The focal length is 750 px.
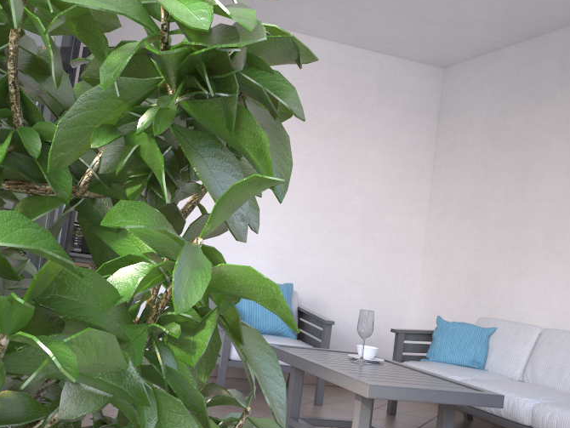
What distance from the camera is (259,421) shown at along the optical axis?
1.40 feet

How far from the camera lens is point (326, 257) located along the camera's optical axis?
6406mm

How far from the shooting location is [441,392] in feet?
11.2

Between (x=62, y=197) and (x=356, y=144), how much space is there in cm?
627

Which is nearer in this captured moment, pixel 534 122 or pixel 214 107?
pixel 214 107

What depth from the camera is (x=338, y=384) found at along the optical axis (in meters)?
3.53

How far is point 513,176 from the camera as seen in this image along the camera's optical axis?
581 cm

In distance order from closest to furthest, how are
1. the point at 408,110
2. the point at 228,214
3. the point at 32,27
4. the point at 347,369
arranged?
the point at 228,214 → the point at 32,27 → the point at 347,369 → the point at 408,110

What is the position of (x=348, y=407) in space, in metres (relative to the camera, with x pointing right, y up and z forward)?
(0.45, -1.38, 5.48)

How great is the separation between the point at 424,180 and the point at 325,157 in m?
0.98

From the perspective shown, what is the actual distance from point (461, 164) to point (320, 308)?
170 cm

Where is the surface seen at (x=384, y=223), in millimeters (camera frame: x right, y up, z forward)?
(859, -80, 6628)

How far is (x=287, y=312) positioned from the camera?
281 mm

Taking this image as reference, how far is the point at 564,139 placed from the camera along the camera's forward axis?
17.6ft

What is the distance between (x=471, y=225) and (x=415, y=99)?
130 cm

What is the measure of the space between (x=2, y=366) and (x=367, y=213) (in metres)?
6.40

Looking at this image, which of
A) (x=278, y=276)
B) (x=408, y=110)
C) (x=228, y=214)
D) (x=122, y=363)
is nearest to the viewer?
(x=122, y=363)

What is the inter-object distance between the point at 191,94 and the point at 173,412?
0.13m

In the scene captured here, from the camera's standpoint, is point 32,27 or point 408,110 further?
point 408,110

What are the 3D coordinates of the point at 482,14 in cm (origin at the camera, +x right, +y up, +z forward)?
(141, 143, 544)

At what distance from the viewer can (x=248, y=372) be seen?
1.13ft

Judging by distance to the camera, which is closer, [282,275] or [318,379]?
[318,379]

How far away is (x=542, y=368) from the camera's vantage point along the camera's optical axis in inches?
191
